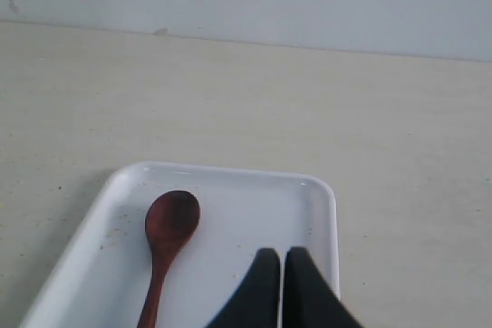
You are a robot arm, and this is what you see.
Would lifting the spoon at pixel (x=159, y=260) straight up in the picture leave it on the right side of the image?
No.

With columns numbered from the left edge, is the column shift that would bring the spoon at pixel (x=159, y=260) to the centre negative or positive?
Positive.

